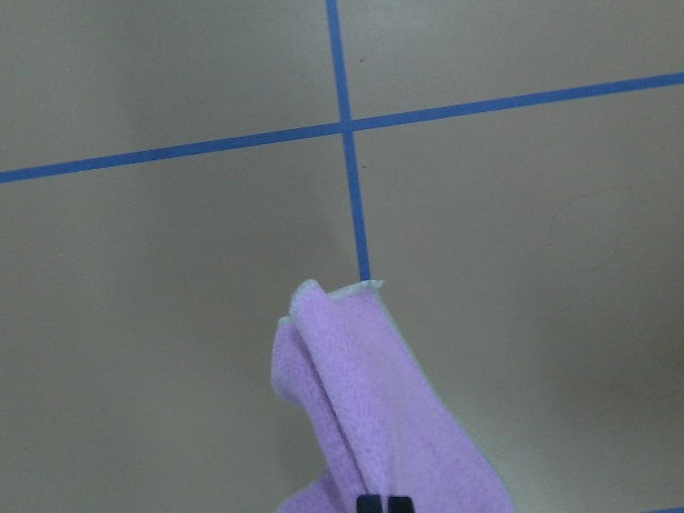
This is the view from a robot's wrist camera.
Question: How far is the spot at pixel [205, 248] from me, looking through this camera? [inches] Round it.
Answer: Around 18 inches.

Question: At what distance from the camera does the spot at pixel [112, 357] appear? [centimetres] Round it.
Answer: About 46 centimetres from the camera.

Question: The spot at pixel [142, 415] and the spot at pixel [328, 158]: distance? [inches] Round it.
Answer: Roughly 12 inches in a straight line.

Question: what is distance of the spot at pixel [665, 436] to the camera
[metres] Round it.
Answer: I'd estimate 0.45 metres.

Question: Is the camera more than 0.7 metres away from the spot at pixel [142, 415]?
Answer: no

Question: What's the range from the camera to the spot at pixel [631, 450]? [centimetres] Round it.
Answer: Estimated at 45 centimetres.

